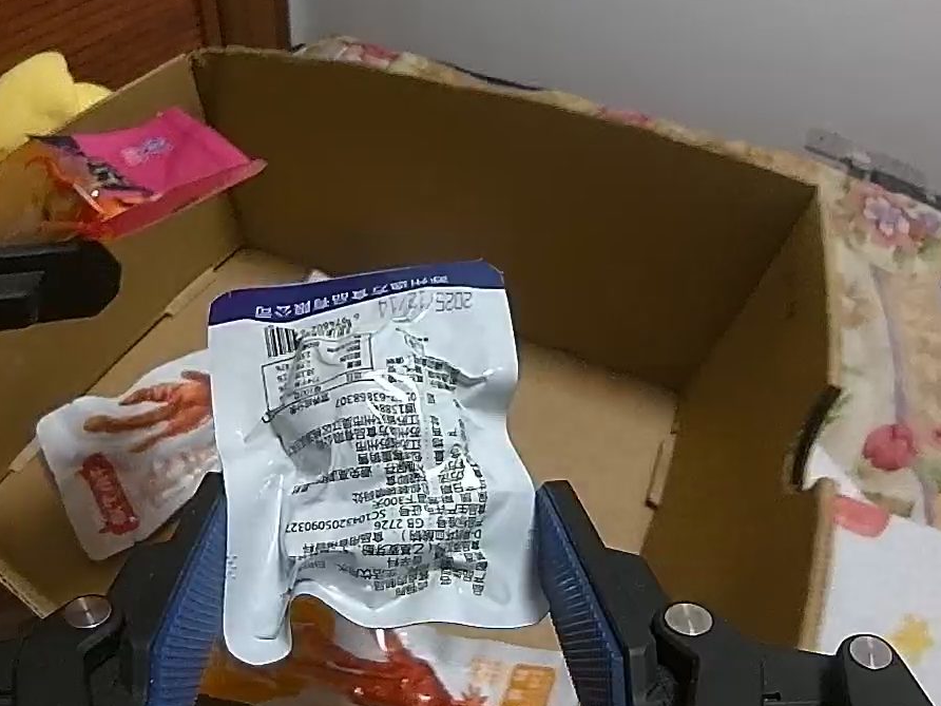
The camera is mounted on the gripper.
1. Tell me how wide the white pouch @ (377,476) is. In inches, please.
2.2 inches
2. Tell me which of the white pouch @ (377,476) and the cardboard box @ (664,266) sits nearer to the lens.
It looks like the white pouch is nearer.
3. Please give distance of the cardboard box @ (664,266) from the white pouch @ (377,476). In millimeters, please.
195 millimeters or so.
